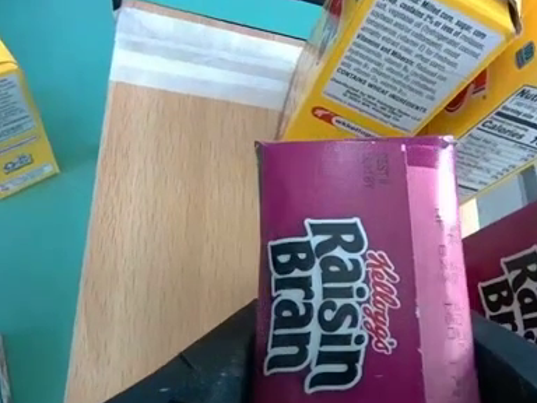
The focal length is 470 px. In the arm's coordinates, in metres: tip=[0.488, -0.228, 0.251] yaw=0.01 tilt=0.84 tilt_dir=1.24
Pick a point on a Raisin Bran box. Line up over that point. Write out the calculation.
Raisin Bran box: pixel (355, 318)
Where the gripper would land: (377, 321)
Error right in the picture ≈ -0.017 m
Error up in the picture ≈ -0.007 m
Picture right, in the arm's axes = (cos(yaw), sin(yaw)) = (cos(0.01), sin(0.01)) = (1.000, 0.010)
Picture up, in the arm's axes = (-sin(yaw), cos(yaw)) = (-0.010, 1.000)
Move = error right × picture right + error up × picture up = -0.017 × (1.000, 0.010) + (-0.007) × (-0.010, 1.000) = (-0.017, -0.007) m
Goal = tip + move = (0.488, -0.228) + (-0.017, -0.007) = (0.471, -0.235) m
Length of the move = √((-0.017)² + (-0.007)²) = 0.018 m
Already lined up (within 0.02 m)? 0.018 < 0.02, so yes
